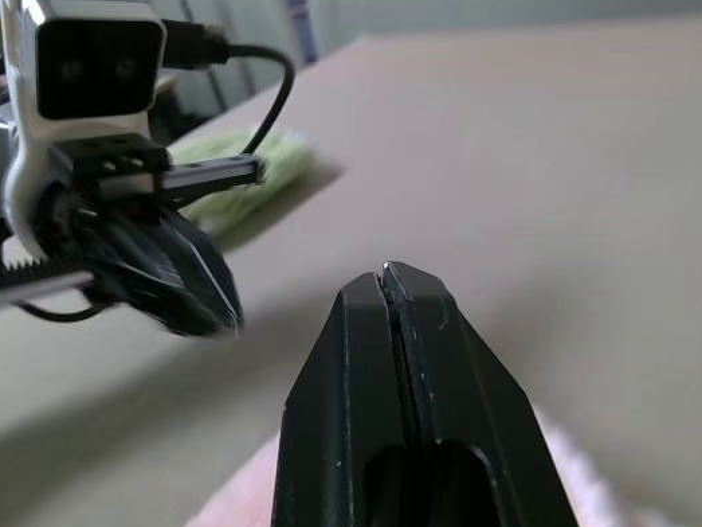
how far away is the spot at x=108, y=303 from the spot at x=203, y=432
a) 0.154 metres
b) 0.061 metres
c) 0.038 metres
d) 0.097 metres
d
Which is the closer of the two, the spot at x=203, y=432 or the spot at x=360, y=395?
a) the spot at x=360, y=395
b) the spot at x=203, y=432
a
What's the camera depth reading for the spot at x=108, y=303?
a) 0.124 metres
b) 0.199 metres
b
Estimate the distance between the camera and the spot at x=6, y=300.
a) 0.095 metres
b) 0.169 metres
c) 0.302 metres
b
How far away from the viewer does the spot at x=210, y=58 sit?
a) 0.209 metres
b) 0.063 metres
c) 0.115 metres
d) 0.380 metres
a
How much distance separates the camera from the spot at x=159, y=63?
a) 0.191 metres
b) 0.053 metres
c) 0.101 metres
a
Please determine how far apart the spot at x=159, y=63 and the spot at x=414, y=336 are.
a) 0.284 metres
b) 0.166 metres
b
